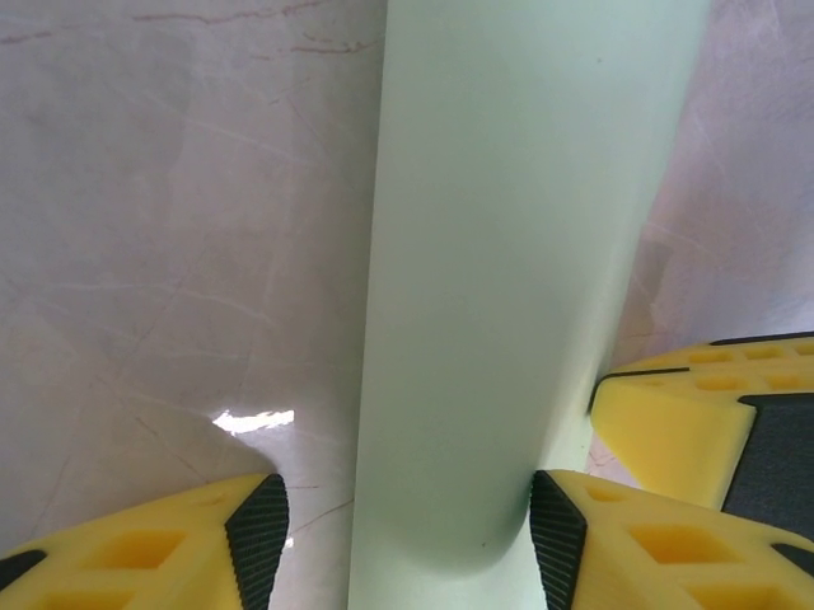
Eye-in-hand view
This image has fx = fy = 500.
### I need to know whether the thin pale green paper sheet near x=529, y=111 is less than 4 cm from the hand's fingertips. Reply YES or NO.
NO.

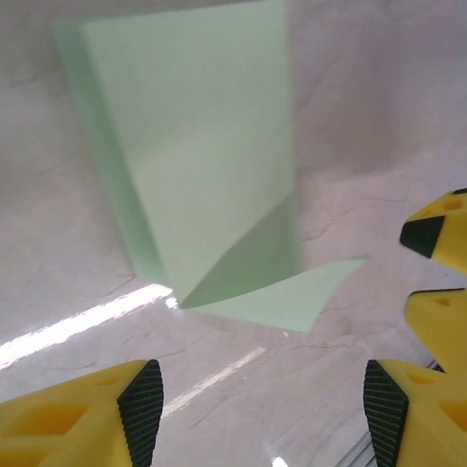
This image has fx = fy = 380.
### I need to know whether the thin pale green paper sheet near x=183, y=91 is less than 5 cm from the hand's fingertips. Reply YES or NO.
NO.

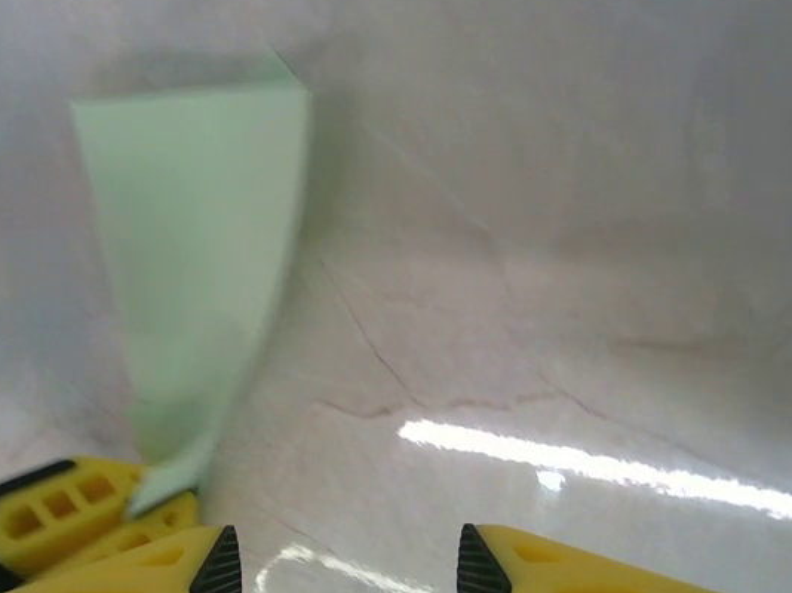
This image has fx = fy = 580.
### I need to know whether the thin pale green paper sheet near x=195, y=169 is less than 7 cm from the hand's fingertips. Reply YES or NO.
NO.

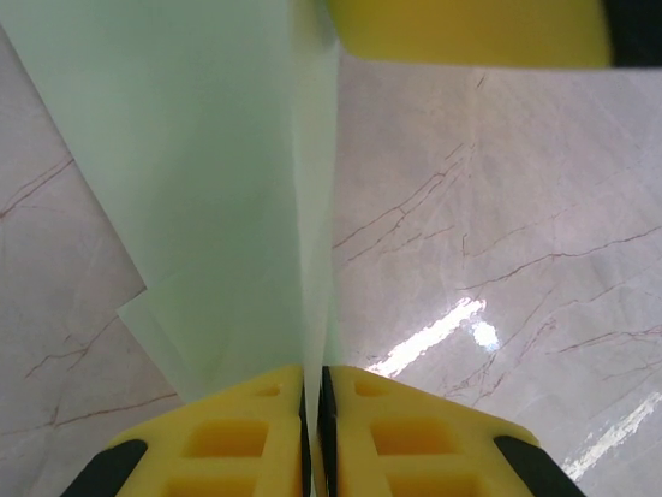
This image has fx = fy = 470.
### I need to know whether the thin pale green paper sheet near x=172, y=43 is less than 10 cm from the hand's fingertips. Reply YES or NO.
YES.

